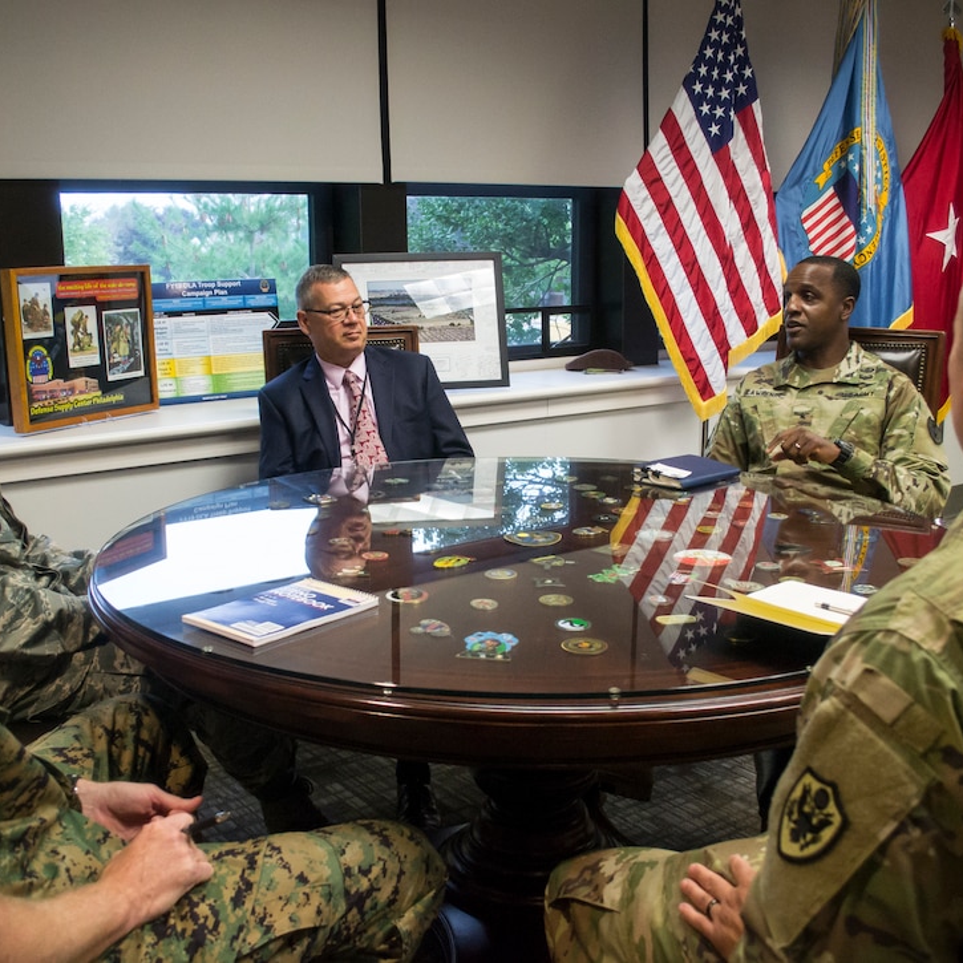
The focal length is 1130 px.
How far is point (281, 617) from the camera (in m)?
1.67
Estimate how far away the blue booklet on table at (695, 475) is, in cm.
263.7
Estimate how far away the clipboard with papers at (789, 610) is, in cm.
165.7
